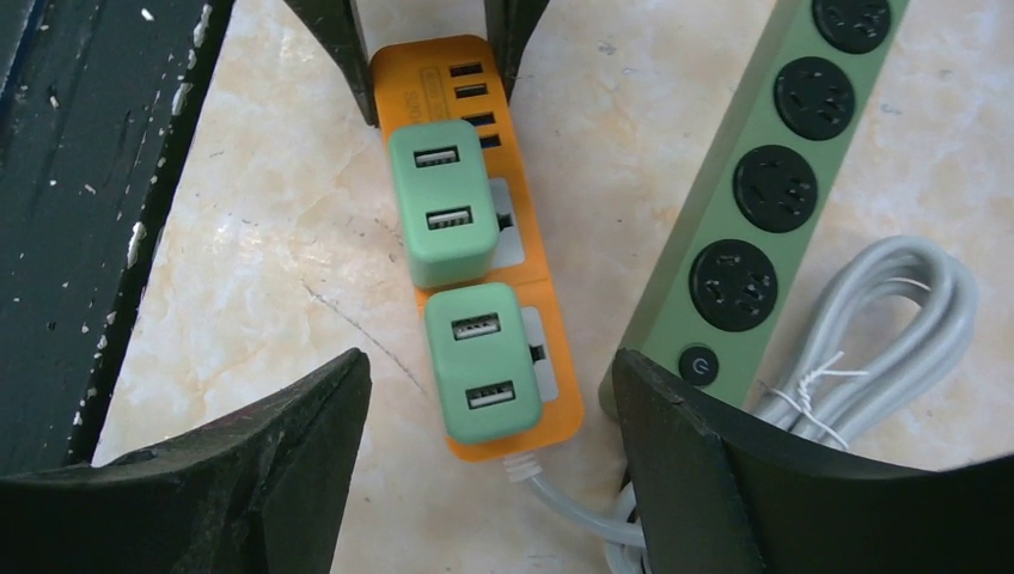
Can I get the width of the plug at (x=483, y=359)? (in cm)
Something like 2.8 cm.
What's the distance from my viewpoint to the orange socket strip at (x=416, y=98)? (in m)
Depth: 0.193 m.
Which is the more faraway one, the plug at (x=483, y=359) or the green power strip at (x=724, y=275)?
The green power strip.
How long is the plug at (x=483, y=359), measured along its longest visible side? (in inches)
My estimate is 1.7 in.
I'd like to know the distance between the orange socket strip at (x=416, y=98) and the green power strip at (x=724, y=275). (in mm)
Roughly 135 mm.
